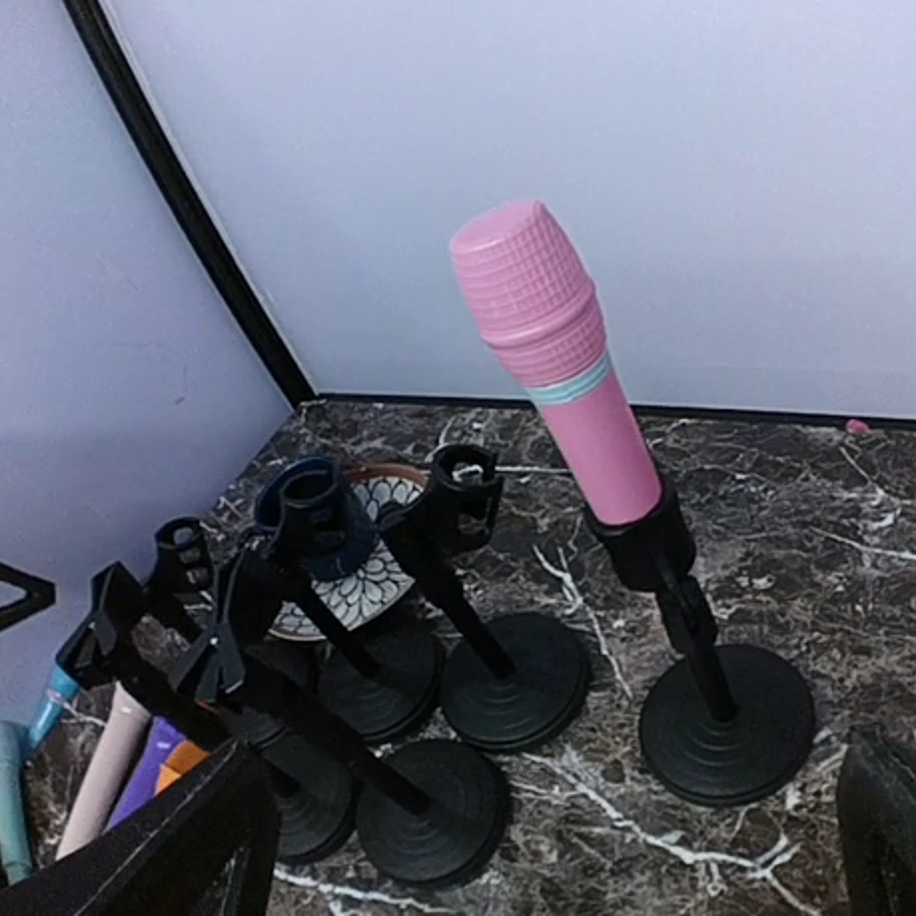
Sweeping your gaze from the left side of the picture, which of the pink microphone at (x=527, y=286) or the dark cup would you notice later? the pink microphone
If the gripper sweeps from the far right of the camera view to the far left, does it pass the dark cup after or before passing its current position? after
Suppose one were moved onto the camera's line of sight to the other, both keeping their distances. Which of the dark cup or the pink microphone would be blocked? the dark cup
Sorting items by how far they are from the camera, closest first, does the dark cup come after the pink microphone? yes
